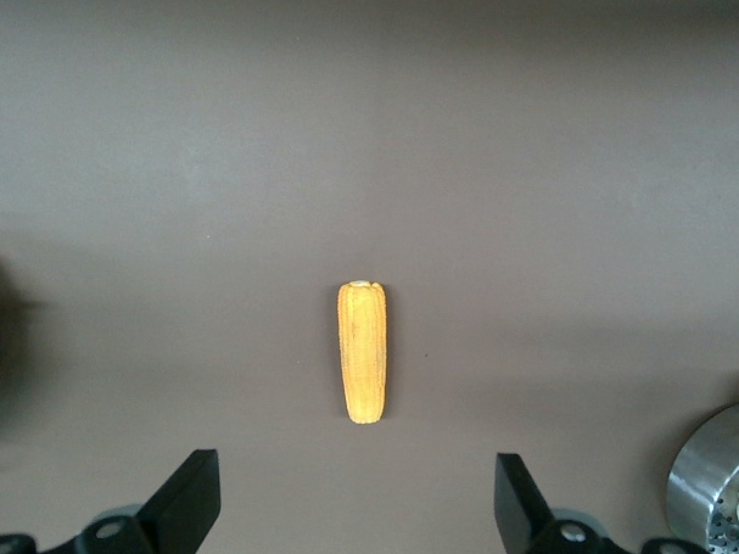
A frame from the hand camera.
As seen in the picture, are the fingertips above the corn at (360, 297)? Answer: no
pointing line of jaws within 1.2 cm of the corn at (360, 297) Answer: no
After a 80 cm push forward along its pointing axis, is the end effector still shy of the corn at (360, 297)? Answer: no
